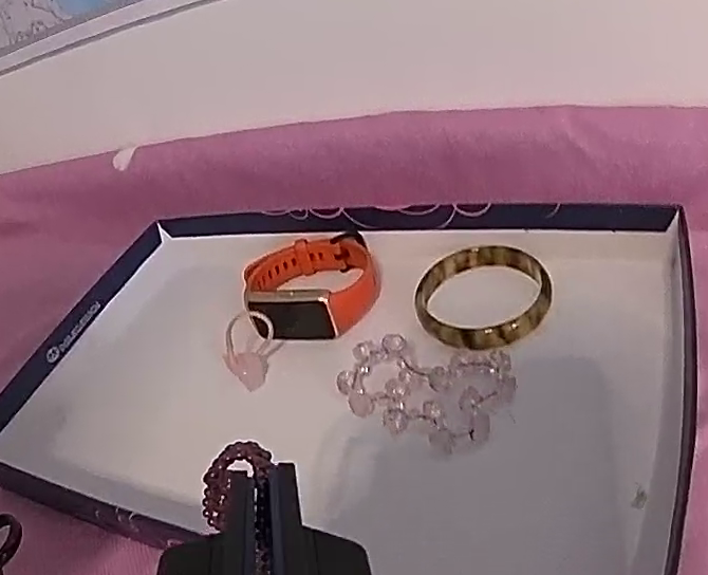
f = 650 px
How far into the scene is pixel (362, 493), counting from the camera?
22.6 cm
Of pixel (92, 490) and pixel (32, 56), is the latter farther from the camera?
Yes
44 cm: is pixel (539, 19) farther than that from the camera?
No
